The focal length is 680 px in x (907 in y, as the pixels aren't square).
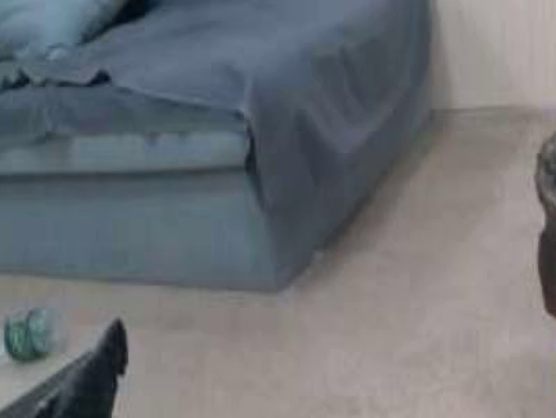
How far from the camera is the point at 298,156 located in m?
1.082

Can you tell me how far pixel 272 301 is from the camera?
1123 mm

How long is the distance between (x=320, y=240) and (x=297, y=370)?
33.6 centimetres

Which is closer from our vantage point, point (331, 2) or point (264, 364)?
point (264, 364)

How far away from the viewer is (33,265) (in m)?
1.460

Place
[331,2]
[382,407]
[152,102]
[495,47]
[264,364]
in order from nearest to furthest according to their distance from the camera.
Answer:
[382,407] < [264,364] < [152,102] < [331,2] < [495,47]

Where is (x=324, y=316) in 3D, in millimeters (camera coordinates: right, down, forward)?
(73, 126, 1036)

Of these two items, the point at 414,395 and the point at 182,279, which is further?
the point at 182,279

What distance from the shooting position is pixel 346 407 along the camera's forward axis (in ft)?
2.714

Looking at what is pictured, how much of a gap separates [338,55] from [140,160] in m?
0.362

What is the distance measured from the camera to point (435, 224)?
1.229m

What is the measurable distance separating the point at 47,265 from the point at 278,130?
0.636 meters

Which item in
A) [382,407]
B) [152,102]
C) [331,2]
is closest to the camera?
[382,407]

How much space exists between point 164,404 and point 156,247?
35.7 centimetres

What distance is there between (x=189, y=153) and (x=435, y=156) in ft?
2.100

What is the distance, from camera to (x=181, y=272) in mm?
1239

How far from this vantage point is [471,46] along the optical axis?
1.661 meters

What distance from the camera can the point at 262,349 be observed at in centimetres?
99.8

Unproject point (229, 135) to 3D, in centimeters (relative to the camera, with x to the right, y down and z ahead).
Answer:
(-7.0, -7.9, 105.7)

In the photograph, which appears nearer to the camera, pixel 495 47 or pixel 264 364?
pixel 264 364

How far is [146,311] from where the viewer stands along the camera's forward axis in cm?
120.4

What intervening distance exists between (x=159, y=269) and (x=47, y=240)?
28.0cm

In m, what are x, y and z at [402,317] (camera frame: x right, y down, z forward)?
(0.183, 0.121, 0.978)
